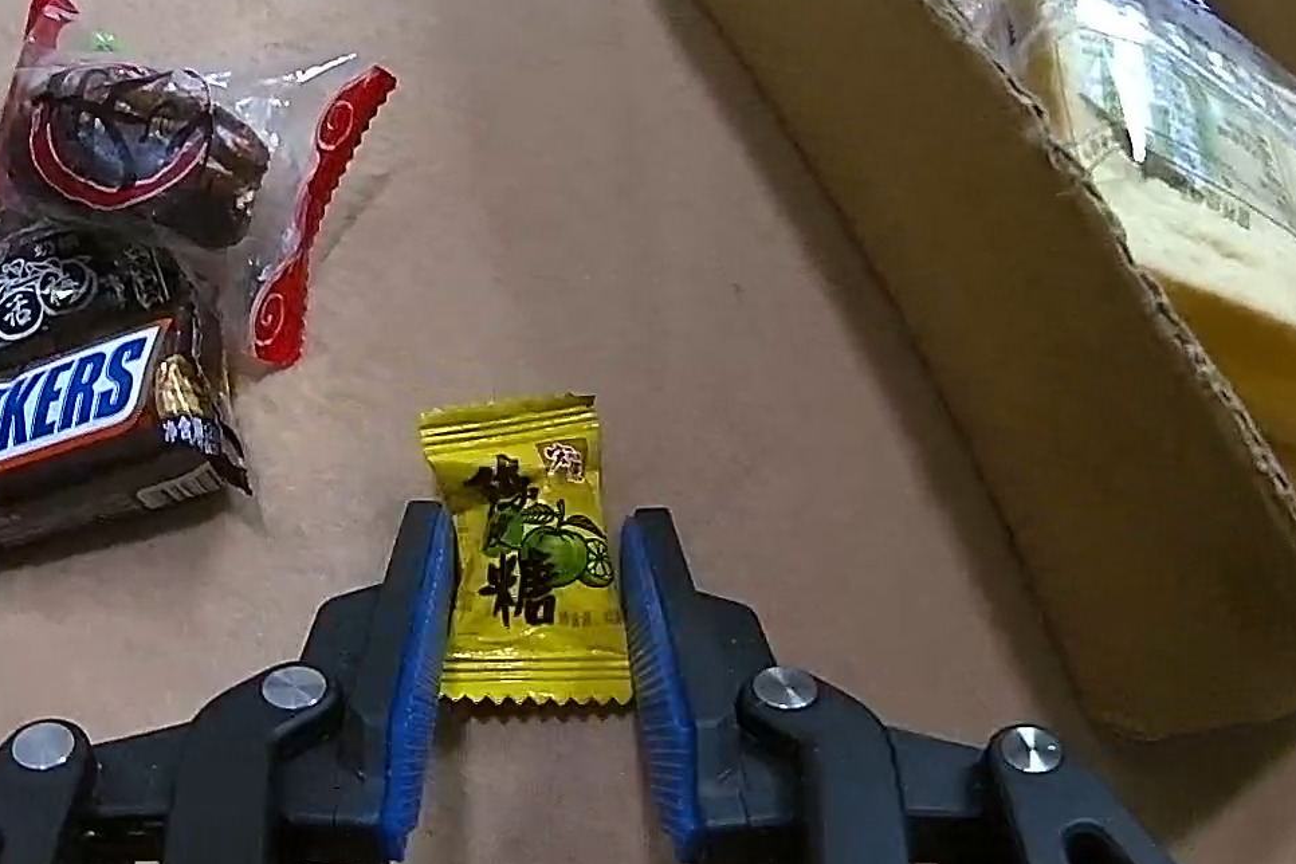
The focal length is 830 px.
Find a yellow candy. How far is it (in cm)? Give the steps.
Pixel: (530, 549)
Edge pixels: (513, 399), (537, 704)
Size in the image = sqrt((537 - 513)^2 + (704 - 399)^2) = 306 px
Real size ≈ 4.6 cm
Depth = focal length * real size / size in the image = 830 * 4.6 / 306 = 12.5 cm
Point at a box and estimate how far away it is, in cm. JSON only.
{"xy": [859, 120], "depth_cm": 12.7}
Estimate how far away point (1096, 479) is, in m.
0.091
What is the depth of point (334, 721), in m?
0.075
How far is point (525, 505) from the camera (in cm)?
12.1
